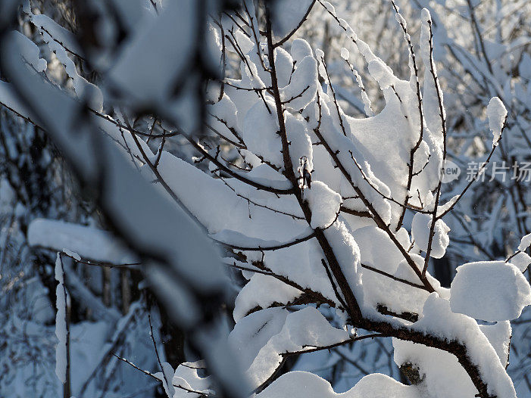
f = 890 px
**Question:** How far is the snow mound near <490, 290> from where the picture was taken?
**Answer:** About 140.8 cm.

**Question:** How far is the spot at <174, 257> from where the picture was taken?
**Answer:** About 84.9 cm.

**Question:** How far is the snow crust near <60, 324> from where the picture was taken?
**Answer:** About 210.2 cm.

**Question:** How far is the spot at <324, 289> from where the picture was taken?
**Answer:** About 148.9 cm.

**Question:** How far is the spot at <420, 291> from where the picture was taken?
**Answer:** About 155.5 cm.

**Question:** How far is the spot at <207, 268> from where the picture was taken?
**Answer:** About 84.9 cm.

